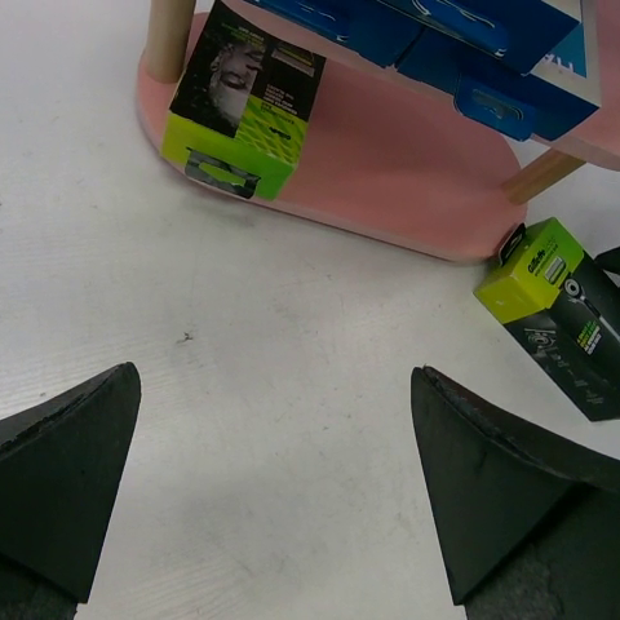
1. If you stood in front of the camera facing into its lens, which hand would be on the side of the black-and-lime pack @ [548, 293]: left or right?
left
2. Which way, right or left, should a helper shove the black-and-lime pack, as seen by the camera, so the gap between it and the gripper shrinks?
left
